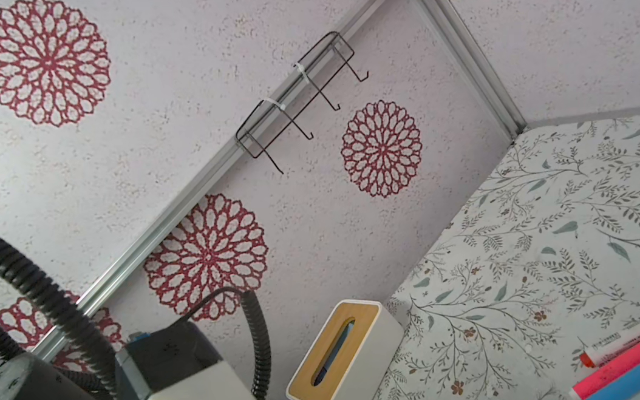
The spot at (170, 394) is at a depth of 12.6 centimeters.
When the spot at (541, 68) and the spot at (183, 327) are compared by camera distance, the farther is the spot at (541, 68).
Of the spot at (239, 284) and the spot at (597, 381), the one in front from the camera's view is the spot at (597, 381).
The spot at (225, 119) sits 68.5 centimeters from the camera.
